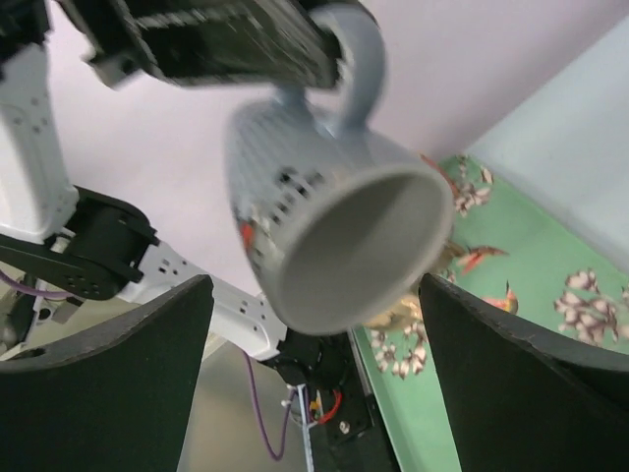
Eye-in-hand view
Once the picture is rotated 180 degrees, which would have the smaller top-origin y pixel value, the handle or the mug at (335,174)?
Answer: The mug.
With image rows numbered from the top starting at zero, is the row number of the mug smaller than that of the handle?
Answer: No.
